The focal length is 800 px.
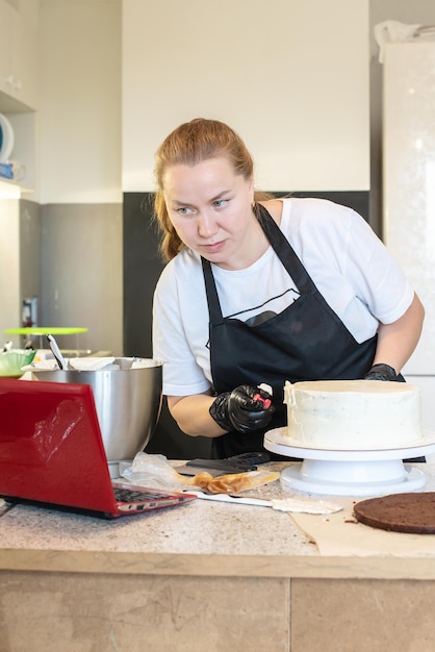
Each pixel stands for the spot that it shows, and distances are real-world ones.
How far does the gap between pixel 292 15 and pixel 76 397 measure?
224cm

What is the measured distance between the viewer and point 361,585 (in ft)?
3.05

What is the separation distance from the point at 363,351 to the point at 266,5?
5.38ft

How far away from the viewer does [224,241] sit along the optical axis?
1.52 m

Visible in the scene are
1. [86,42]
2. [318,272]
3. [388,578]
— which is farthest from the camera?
[86,42]

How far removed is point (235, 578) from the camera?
3.08ft

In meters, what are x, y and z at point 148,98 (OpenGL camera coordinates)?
(-0.25, 0.82, -2.90)

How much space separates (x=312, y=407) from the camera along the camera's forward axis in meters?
1.22

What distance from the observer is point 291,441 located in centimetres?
125

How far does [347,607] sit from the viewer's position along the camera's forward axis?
0.93 m

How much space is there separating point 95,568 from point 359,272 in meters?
0.93

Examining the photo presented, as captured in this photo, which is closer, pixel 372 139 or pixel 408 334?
pixel 408 334

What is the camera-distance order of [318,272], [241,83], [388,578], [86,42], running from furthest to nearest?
[86,42]
[241,83]
[318,272]
[388,578]

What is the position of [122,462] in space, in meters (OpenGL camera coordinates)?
(-0.16, -0.22, -1.32)

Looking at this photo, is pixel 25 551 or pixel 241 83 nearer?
pixel 25 551

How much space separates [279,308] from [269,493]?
1.76 ft

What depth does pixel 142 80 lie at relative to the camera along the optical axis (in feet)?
9.49

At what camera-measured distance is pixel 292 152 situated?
2889mm

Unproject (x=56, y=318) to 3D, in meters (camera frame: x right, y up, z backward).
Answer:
(-0.69, 0.03, -3.46)

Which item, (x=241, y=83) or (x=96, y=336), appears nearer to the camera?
(x=241, y=83)

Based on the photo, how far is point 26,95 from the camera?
10.4 feet

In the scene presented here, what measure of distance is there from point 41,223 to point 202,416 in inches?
82.1

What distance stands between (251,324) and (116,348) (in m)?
1.85
